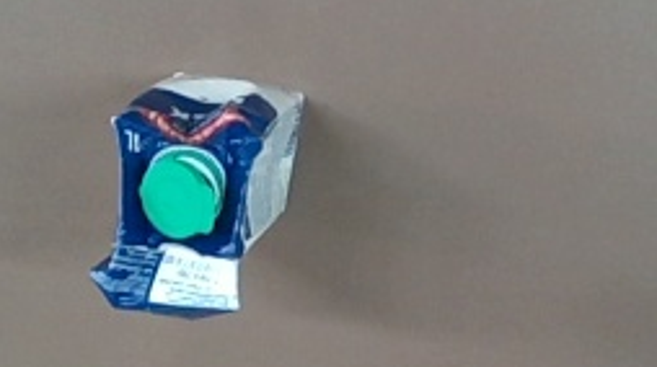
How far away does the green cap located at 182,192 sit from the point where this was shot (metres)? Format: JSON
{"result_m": 0.38}
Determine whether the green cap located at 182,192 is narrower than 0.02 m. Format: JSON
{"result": false}
